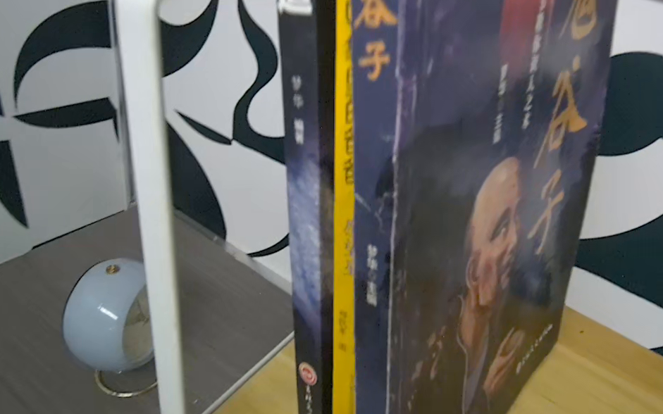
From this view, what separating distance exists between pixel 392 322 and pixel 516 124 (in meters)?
0.071

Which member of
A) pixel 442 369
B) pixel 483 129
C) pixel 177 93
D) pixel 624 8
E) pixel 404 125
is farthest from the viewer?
pixel 177 93

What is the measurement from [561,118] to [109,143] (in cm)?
62.0

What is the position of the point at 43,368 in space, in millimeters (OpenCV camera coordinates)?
(-249, 133, 444)

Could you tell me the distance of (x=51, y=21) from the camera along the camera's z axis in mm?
549

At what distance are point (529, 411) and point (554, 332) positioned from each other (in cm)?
4.1

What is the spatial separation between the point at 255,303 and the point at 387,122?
1.512ft

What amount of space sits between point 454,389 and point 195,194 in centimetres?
56.1

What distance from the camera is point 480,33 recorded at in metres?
0.116

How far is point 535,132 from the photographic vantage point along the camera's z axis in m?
0.156

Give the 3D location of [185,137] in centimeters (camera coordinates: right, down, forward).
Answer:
(-18.6, -8.4, 64.5)

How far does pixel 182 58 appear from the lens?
599 millimetres

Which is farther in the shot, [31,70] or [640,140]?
[31,70]

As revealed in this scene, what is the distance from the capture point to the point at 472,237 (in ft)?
0.467

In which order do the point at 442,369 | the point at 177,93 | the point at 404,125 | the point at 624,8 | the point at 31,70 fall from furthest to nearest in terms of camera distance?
the point at 177,93
the point at 31,70
the point at 624,8
the point at 442,369
the point at 404,125

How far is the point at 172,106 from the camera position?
0.638m

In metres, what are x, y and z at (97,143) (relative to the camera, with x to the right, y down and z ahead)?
(-0.297, -0.076, 0.651)

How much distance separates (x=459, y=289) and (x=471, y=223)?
0.021 m

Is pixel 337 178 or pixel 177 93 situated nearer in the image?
pixel 337 178

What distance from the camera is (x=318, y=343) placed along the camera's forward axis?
0.160 m

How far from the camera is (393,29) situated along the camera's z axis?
96mm

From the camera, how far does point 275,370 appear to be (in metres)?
0.216

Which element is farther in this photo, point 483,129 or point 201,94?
point 201,94
